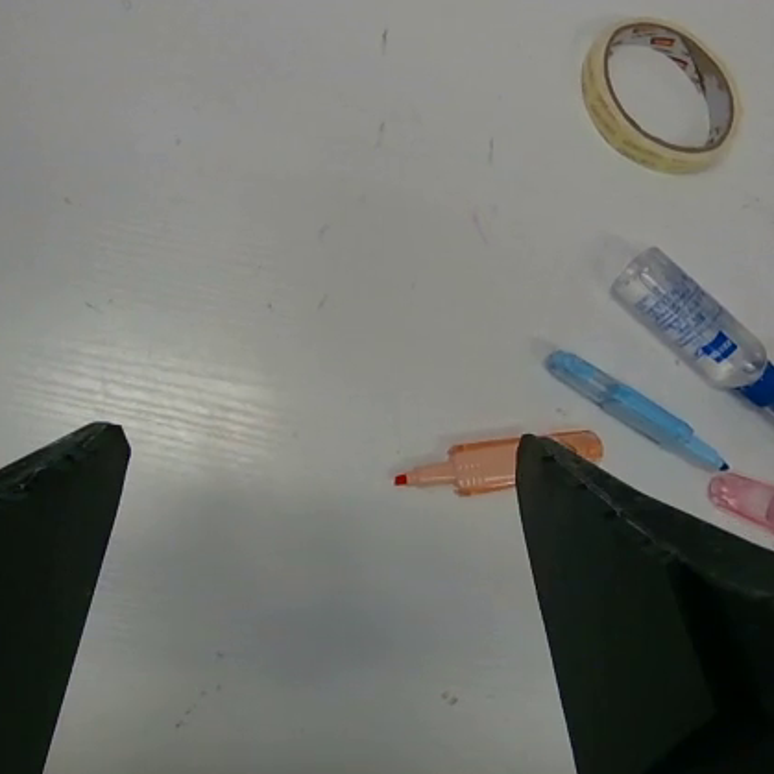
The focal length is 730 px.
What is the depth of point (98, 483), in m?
0.138
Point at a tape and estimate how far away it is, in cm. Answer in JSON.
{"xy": [660, 36], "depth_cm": 43.8}
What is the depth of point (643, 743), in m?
0.086
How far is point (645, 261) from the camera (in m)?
0.393
